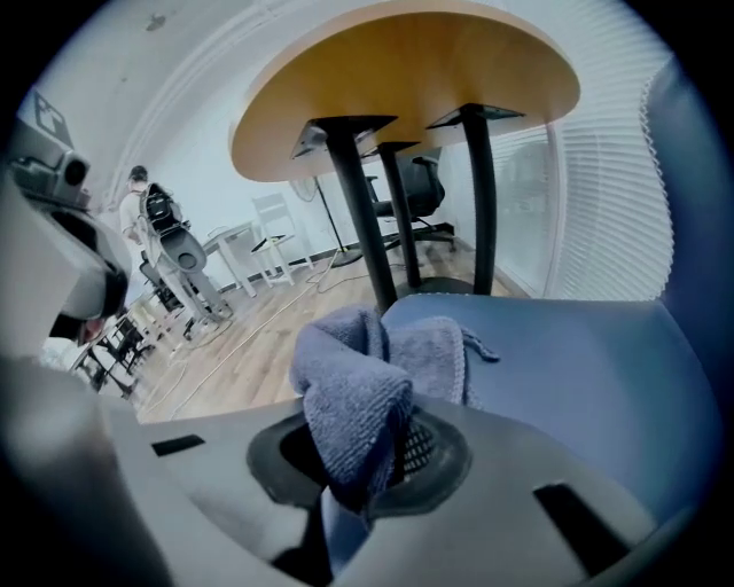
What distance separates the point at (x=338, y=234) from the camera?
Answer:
~1.81 m.
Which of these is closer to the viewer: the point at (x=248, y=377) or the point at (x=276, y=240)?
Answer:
The point at (x=248, y=377).
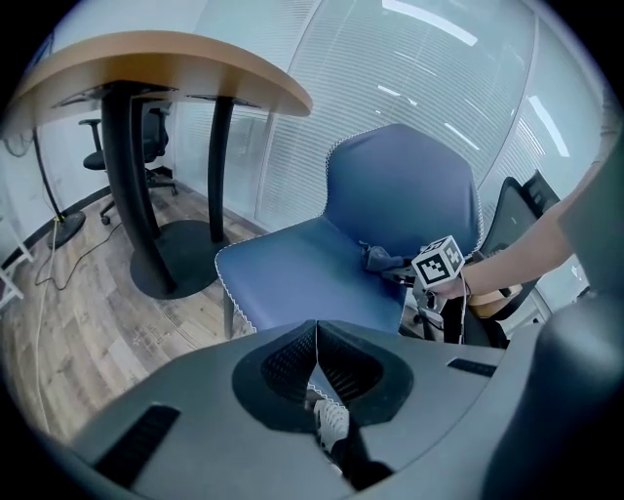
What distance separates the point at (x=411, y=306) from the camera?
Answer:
~0.89 m.
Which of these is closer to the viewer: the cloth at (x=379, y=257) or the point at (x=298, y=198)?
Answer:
The cloth at (x=379, y=257).
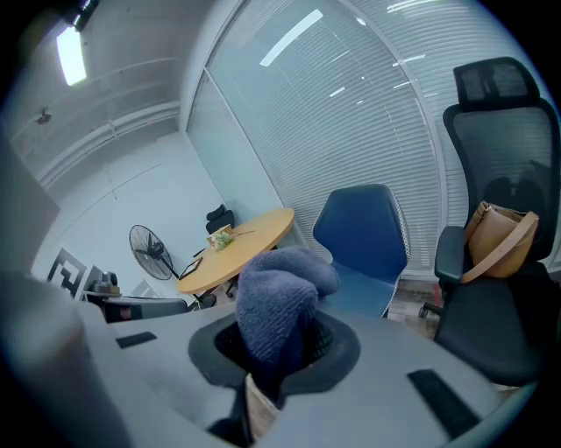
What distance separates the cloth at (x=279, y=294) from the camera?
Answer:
~0.07 m.
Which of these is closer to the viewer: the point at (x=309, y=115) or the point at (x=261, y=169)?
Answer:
The point at (x=309, y=115).
